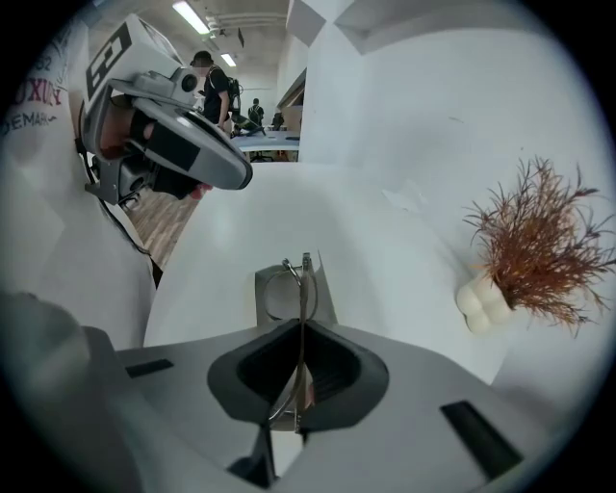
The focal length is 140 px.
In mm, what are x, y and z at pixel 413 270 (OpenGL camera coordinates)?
(191, -40, -225)

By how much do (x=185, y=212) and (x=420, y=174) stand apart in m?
2.016

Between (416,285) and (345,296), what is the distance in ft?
0.431

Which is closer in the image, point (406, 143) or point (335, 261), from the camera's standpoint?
point (335, 261)

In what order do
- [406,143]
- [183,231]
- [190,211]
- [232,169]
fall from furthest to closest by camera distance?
1. [190,211]
2. [406,143]
3. [183,231]
4. [232,169]

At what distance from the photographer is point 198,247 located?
0.707ft

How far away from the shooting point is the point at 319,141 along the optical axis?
0.682m

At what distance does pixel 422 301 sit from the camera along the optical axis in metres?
0.185

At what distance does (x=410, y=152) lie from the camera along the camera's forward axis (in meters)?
0.348

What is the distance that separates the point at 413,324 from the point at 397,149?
52.6 centimetres

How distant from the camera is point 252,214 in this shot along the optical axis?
28.7 centimetres

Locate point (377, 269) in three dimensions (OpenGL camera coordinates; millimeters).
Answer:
(115, -35, -222)

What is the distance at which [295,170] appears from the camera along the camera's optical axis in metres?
0.478

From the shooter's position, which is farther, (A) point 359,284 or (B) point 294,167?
(B) point 294,167

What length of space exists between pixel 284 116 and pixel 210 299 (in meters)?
3.444

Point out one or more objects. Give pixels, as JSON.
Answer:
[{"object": "grey glasses case", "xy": [325, 306]}, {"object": "small plant", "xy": [534, 240]}]

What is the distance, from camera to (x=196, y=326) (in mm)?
136

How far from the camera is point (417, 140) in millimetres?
311
